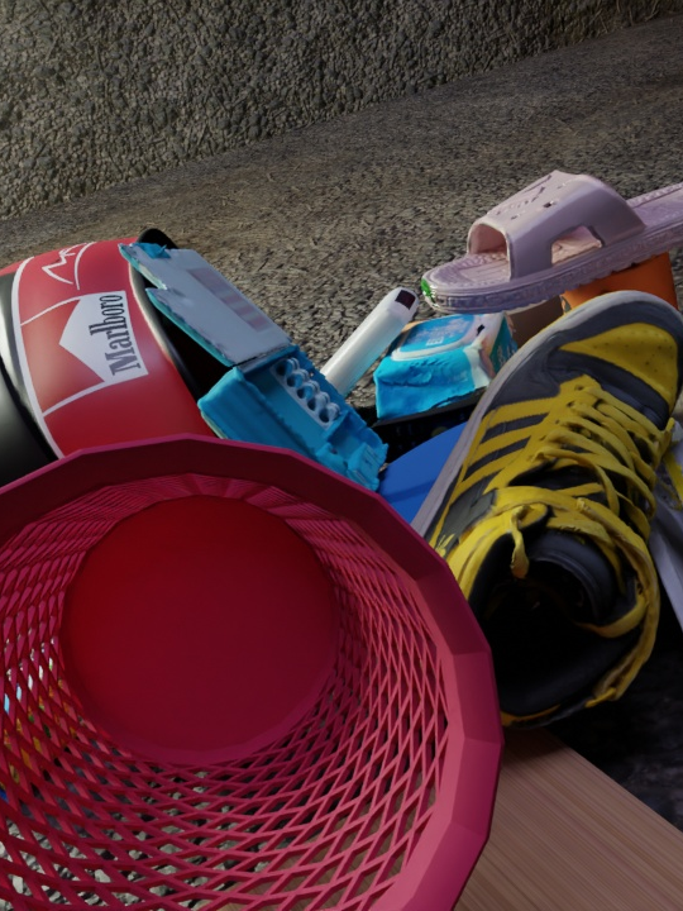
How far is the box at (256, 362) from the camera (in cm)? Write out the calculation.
Edge pixels: (146, 243), (370, 489)
Actual size ≈ 18.3 cm
Size in the image = sqrt((370 - 146)^2 + (489 - 243)^2) = 333 px
Focal length ≈ 1160 px
Depth = focal length * actual size / size in the image = 1160 * 18.3 / 333 = 63.7 cm
